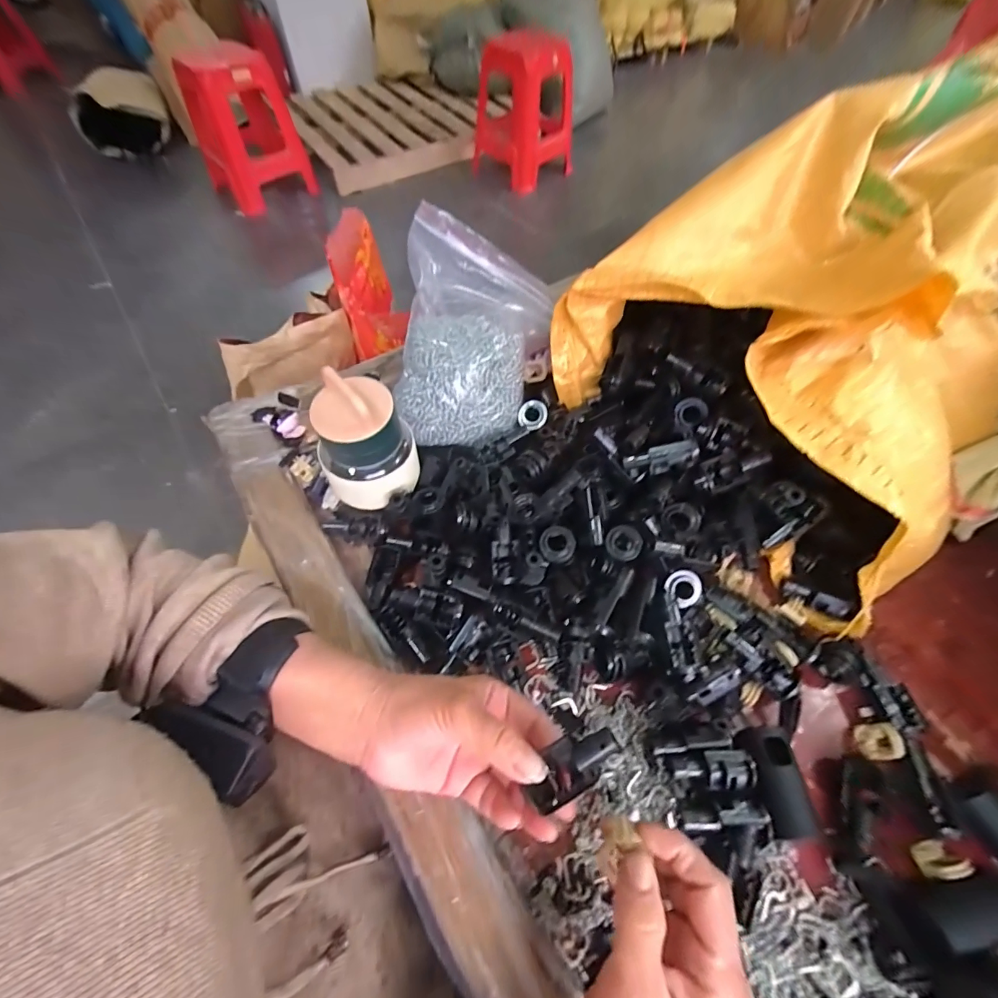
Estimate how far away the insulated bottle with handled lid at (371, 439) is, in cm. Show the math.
Edges: (324, 367), (390, 500)
Physical size ≈ 11.7 cm
Apparent size = sqrt((390 - 324)^2 + (500 - 367)^2) = 148 px
Focal length ≈ 430 px
Depth = focal length * physical size / apparent size = 430 * 11.7 / 148 = 34.0 cm
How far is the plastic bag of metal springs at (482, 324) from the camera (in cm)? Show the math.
Edges: (444, 210), (424, 446)
Physical size ≈ 21.6 cm
Apparent size = sqrt((444 - 424)^2 + (446 - 210)^2) = 237 px
Depth = focal length * physical size / apparent size = 430 * 21.6 / 237 = 39.2 cm
